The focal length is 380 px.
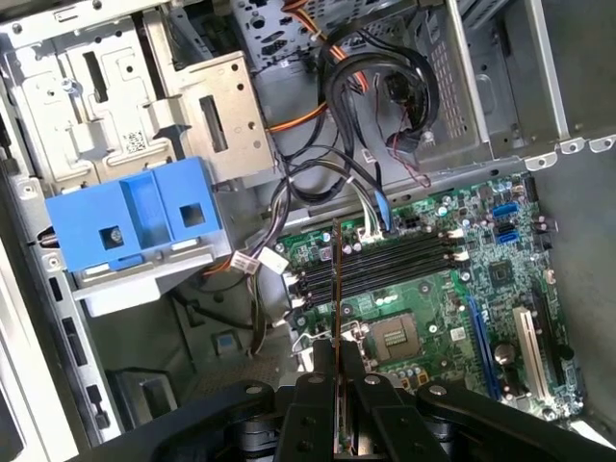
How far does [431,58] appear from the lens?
251 mm

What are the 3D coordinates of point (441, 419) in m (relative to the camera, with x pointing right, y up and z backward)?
(0.034, -0.048, -0.098)

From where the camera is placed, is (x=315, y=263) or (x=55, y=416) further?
(x=315, y=263)

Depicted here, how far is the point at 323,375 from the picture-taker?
0.392ft

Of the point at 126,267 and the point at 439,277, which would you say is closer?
the point at 126,267

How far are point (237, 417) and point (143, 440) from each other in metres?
0.024

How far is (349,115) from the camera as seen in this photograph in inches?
13.26

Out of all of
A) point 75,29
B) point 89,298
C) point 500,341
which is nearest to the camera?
point 75,29

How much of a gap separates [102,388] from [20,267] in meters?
0.077

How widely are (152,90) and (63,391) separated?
164 millimetres

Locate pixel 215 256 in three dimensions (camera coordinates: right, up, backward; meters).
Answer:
(-0.050, -0.011, -0.204)

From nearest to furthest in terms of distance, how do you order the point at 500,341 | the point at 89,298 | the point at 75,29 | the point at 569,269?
the point at 75,29
the point at 89,298
the point at 569,269
the point at 500,341

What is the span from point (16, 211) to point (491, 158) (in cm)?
25.7

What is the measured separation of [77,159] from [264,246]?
15.7cm

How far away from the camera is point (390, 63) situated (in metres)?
0.236

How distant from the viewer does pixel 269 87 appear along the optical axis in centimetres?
34.1

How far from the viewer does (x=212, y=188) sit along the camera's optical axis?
7.80 inches

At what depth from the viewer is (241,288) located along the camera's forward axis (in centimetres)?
35.9

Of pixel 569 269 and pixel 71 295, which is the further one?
pixel 569 269

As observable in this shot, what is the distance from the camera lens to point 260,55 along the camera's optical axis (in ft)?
1.000

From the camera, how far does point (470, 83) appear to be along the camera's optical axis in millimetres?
209

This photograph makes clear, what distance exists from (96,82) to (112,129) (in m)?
0.025

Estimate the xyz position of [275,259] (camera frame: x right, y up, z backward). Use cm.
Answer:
(-2.8, -2.0, -32.1)
